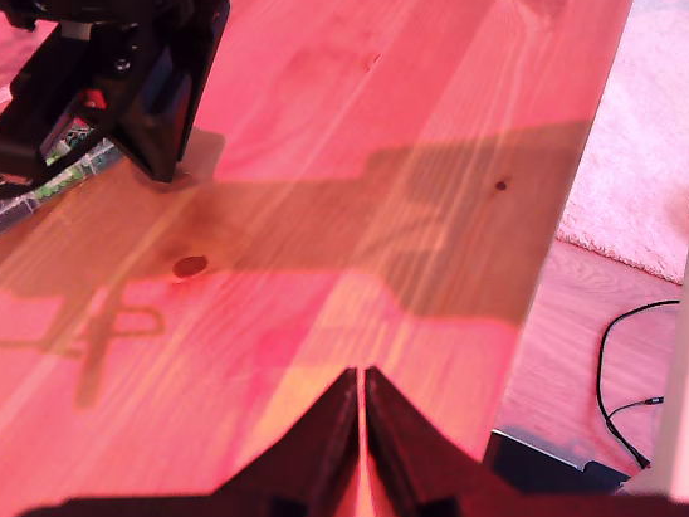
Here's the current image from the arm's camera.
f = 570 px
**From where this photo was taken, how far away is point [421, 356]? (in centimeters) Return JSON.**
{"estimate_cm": 24.6}

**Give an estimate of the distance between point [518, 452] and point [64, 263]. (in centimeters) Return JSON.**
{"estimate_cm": 85.7}

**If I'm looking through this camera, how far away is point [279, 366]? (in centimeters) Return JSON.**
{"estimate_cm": 23.9}

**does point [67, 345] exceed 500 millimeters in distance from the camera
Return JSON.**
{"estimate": false}

